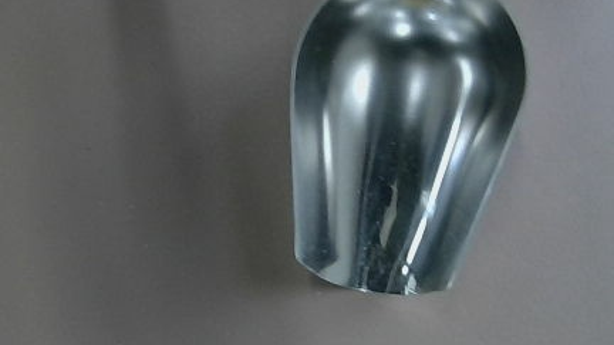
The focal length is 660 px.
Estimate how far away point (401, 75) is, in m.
0.284
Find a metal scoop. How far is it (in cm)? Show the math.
Location: (410, 73)
Edges: (296, 64), (523, 64)
Apparent size = 523 − 296 = 227 px
Actual size ≈ 9.4 cm
Distance from the camera = focal length × actual size ÷ apparent size = 660 × 9.4 ÷ 227 = 27.3 cm
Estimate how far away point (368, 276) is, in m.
0.296
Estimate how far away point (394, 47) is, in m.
0.283
